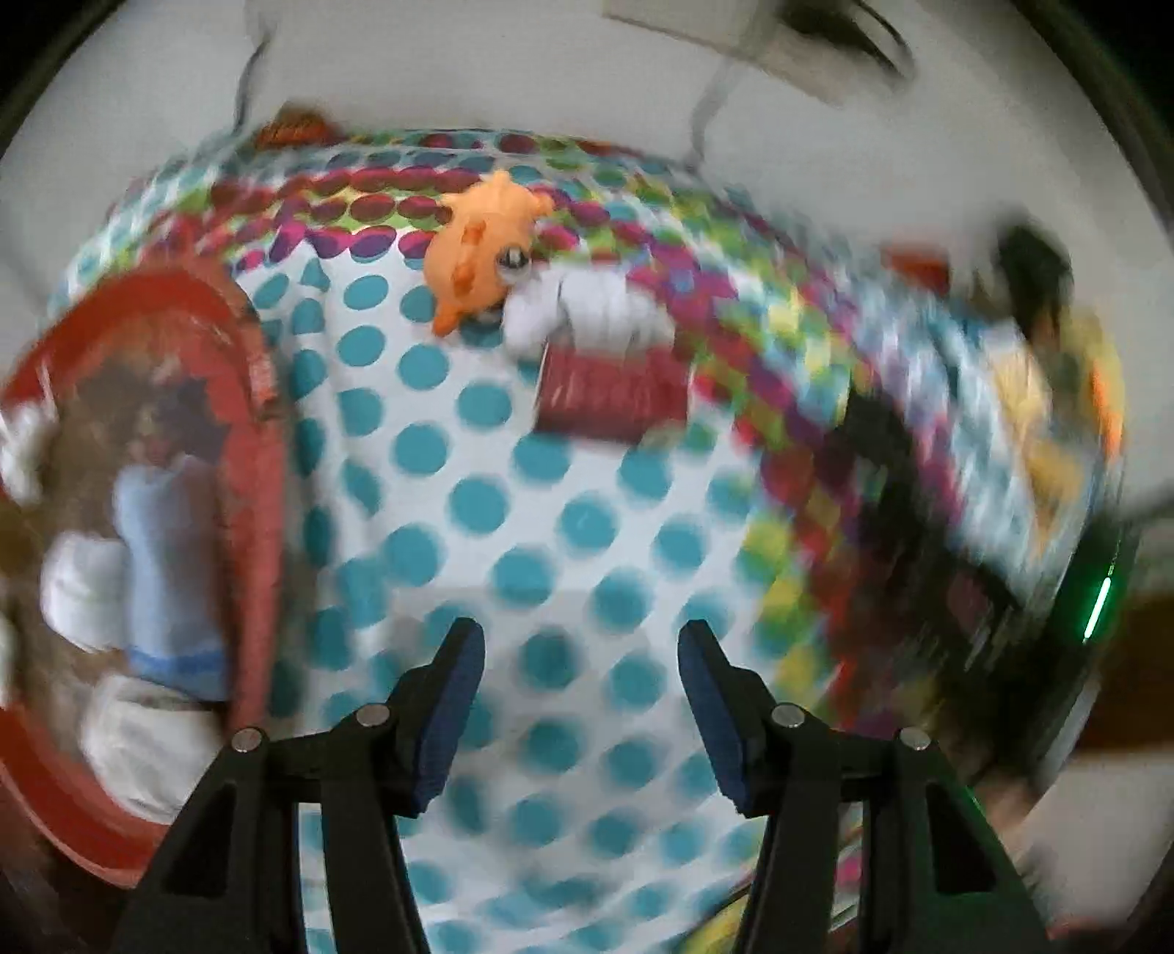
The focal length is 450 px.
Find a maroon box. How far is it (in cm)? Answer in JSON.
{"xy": [588, 395], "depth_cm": 17.0}
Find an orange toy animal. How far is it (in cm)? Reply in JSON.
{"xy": [478, 253], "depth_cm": 15.7}
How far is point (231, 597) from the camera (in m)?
0.144
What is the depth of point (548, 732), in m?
0.161
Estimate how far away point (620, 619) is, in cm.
17.9
